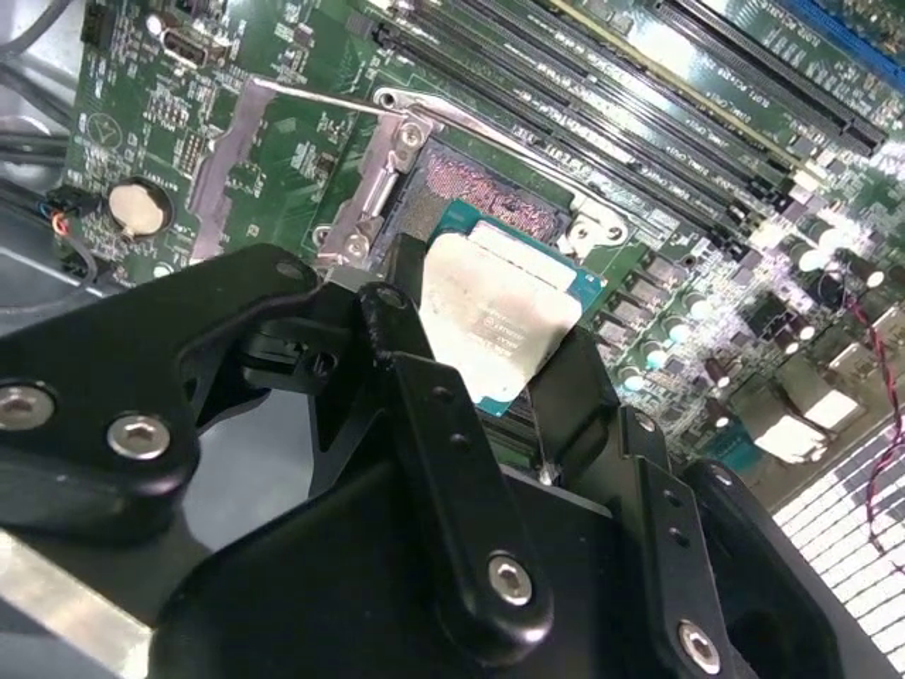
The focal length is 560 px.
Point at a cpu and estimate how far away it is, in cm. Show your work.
Position in the image: (495, 324)
Edges: (427, 254), (552, 352)
Apparent size = sqrt((552 - 427)^2 + (352 - 254)^2) = 159 px
True size ≈ 4.4 cm
Depth = focal length * true size / apparent size = 560 * 4.4 / 159 = 15.5 cm
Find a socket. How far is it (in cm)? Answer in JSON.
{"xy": [488, 191], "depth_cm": 20.1}
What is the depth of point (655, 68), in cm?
17.9
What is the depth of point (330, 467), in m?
0.102
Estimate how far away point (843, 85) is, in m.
0.179
